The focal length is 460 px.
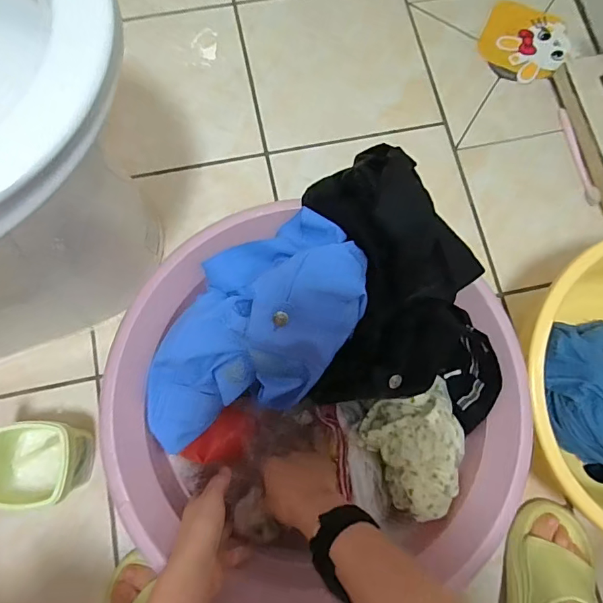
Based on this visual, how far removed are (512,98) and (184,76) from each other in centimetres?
57.1

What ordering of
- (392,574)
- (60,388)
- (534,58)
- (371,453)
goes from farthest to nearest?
1. (534,58)
2. (60,388)
3. (371,453)
4. (392,574)

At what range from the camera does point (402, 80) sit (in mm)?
796

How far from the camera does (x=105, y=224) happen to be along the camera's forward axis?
83.6cm

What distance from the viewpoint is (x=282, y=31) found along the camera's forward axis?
82.6cm

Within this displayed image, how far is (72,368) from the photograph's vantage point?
671 millimetres

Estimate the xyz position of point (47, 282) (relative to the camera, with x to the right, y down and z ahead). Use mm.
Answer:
(-444, -34, 801)

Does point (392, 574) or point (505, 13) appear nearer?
point (392, 574)

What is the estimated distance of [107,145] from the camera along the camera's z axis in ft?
2.499

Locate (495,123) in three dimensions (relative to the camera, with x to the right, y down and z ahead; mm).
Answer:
(334, -308, 793)

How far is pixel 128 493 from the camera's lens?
0.459 metres

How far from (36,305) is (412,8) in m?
0.857

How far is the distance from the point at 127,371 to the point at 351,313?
246mm

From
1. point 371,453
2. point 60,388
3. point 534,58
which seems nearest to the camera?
point 371,453

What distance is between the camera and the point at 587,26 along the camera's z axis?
83.8 cm

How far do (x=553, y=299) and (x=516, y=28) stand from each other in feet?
1.952

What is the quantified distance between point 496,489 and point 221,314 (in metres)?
0.342

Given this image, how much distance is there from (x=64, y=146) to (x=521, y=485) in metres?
0.509

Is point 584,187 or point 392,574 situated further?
point 584,187

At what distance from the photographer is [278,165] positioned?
2.477ft

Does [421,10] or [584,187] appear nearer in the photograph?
[584,187]

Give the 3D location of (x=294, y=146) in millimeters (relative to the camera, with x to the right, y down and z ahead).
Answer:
(-12, -259, 769)

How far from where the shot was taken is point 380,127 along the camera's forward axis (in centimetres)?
78.0
